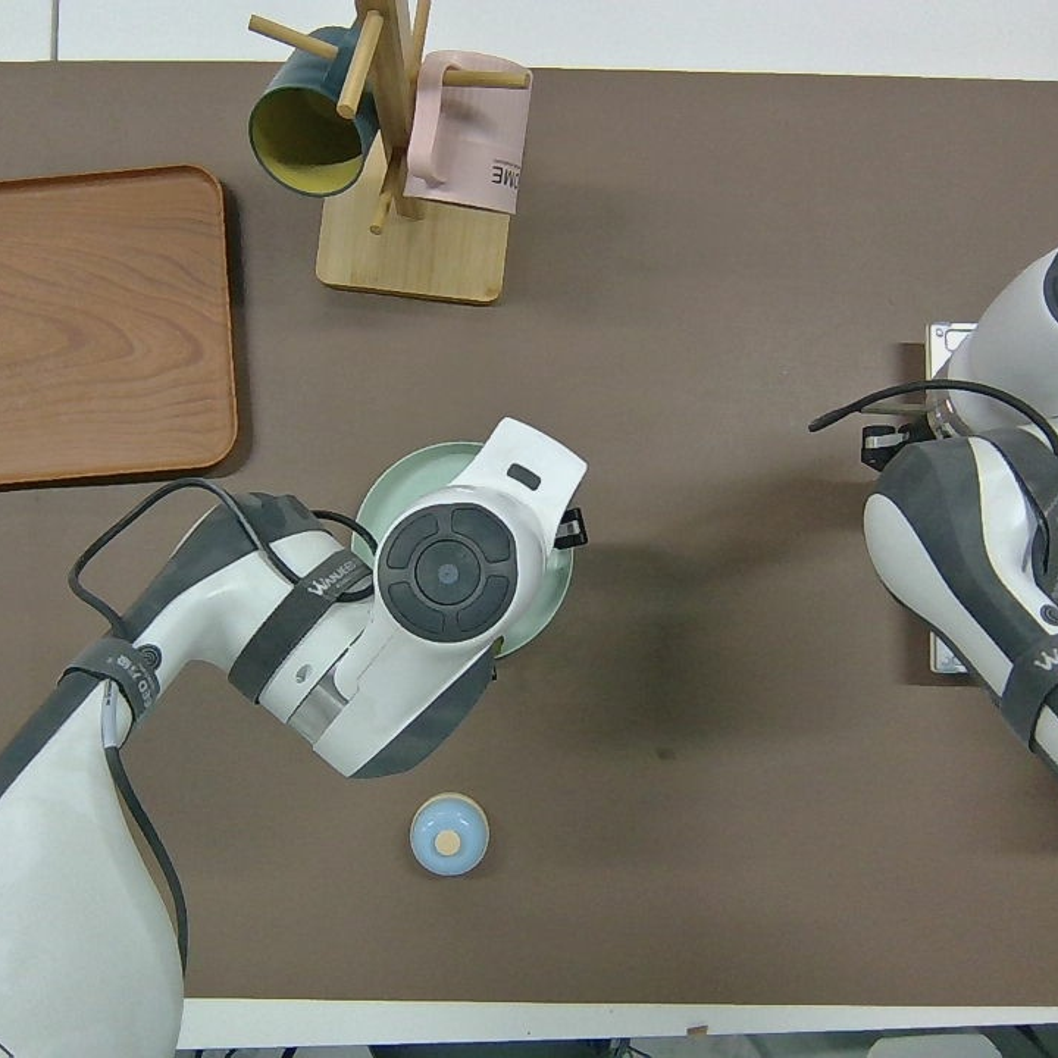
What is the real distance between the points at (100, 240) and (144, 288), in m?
0.062
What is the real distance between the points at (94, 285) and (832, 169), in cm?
65.1
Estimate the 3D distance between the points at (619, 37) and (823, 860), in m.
0.735
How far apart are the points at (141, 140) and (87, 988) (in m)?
0.738
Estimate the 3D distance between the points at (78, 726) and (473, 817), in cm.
42.7
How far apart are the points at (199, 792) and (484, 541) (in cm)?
46.9
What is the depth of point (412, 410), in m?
0.864
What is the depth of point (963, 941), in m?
0.818
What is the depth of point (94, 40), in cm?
88.5
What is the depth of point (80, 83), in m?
0.881
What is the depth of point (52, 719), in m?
0.448
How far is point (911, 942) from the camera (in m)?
0.820
